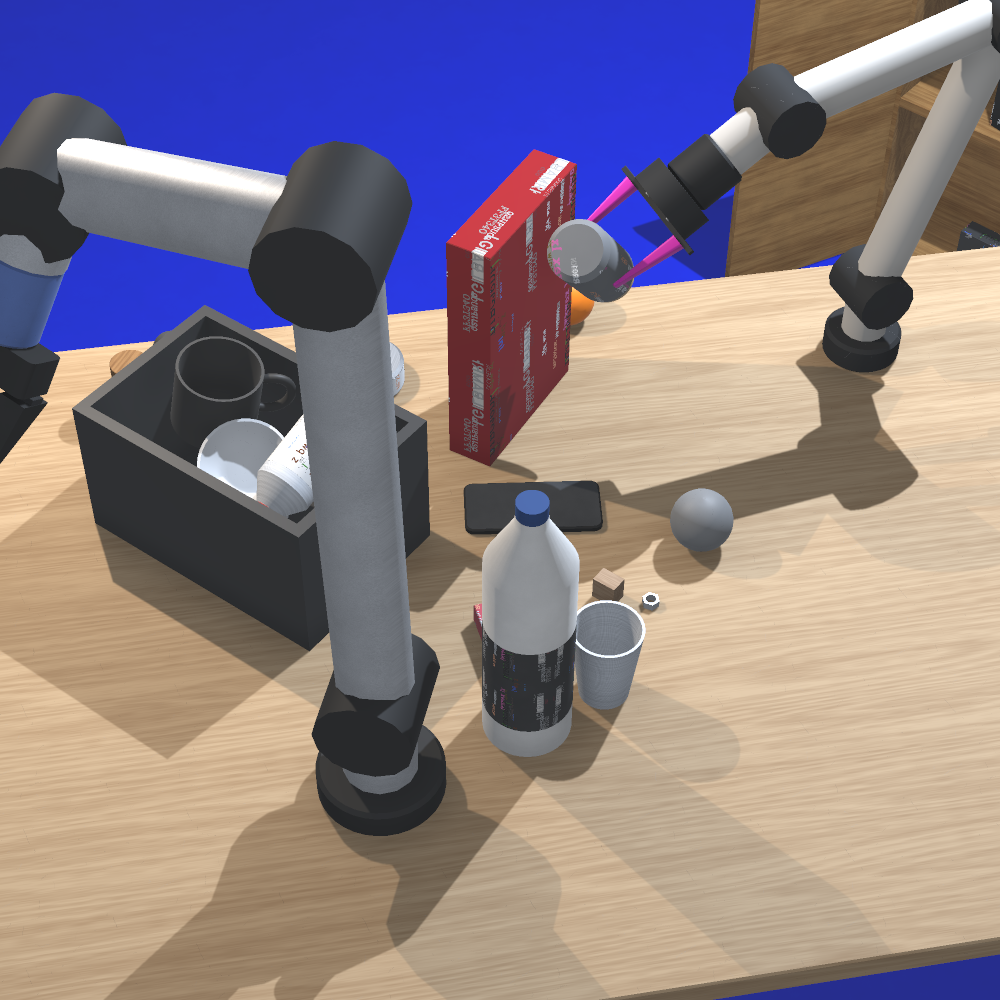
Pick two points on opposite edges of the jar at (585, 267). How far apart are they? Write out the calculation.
Real size ≈ 6.2 cm
Edge pixels: (570, 285), (611, 238)
Apparent size = sqrt((611 - 570)^2 + (285 - 238)^2) = 62 px
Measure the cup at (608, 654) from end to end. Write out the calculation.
Real size ≈ 10.8 cm
Edge pixels: (605, 709), (612, 601)
Apparent size = sqrt((612 - 605)^2 + (709 - 601)^2) = 108 px
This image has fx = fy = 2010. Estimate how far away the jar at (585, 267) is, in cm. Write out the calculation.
Depth = focal length * real size / apparent size = 2010 * 6.2 / 62 = 201.0 cm
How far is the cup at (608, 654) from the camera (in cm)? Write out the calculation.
Depth = focal length * real size / apparent size = 2010 * 10.8 / 108 = 201.0 cm
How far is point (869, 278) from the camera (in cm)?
226.2
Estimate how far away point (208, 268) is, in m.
3.76
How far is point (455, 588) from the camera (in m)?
2.10
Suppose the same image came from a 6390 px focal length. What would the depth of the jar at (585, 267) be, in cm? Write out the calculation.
Depth = focal length * real size / apparent size = 6390 * 6.2 / 62 = 639.0 cm
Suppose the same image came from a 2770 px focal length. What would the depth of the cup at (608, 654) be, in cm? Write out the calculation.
Depth = focal length * real size / apparent size = 2770 * 10.8 / 108 = 277.0 cm
